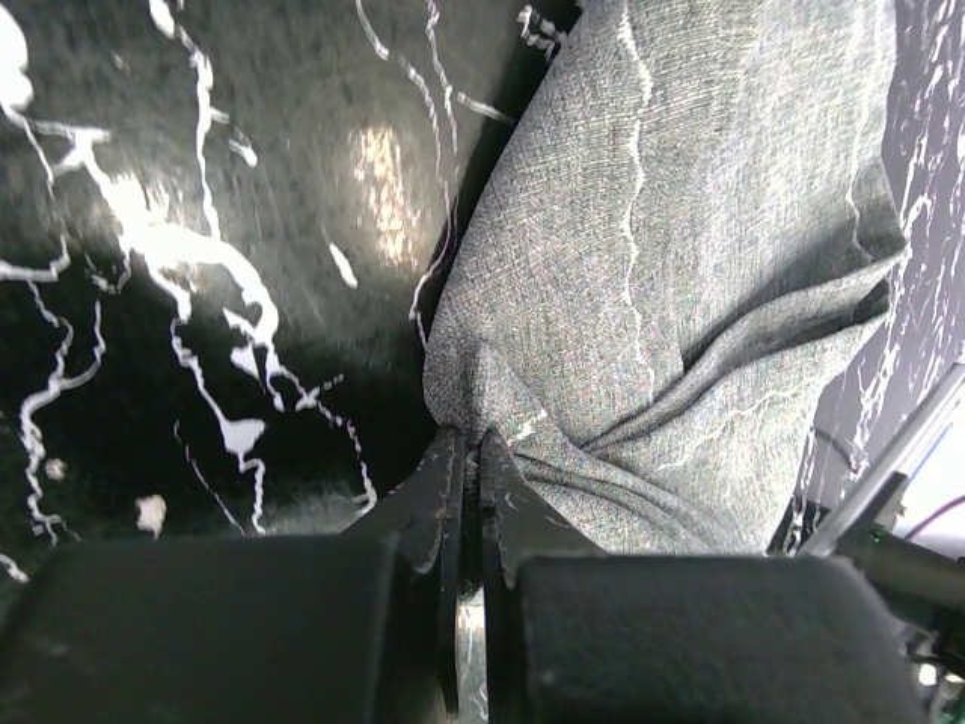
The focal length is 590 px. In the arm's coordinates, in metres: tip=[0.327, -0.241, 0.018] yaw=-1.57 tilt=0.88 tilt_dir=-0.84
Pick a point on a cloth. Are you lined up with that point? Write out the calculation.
Cloth: pixel (682, 249)
Where the gripper would land, going straight down: (477, 443)
Error right in the image: about 0.093 m
Error up in the image: about 0.042 m
Image right, in the arm's axes = (cos(yaw), sin(yaw)) = (cos(-1.57), sin(-1.57)) = (0.001, -1.000)
Image up, in the arm's axes = (-sin(yaw), cos(yaw)) = (1.000, 0.001)
Move = error right * image right + error up * image up = 0.093 * (0.001, -1.000) + 0.042 * (1.000, 0.001) = (0.042, -0.093) m
Goal = tip + move = (0.327, -0.241) + (0.042, -0.093) = (0.369, -0.334) m
Distance to move = sqrt(0.042^2 + (-0.093)^2) = 0.102 m
Lined up (within 0.02 m)? 0.102 >= 0.02, so no
